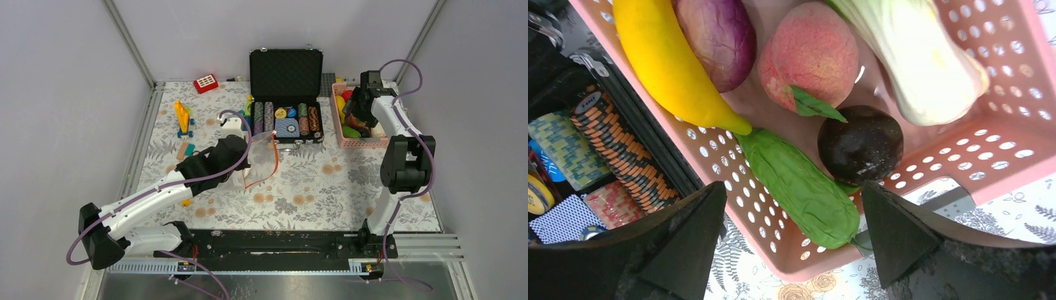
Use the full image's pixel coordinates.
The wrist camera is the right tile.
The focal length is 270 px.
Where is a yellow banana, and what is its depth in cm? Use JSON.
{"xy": [665, 62], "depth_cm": 15.9}
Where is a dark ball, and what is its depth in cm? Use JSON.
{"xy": [860, 144], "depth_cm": 18.9}
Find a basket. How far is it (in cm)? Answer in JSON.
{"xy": [963, 162], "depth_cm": 19.3}
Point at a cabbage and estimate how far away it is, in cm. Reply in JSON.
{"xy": [914, 62], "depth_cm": 16.9}
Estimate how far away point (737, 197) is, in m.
0.200
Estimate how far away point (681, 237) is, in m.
0.093
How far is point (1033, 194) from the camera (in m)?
0.244
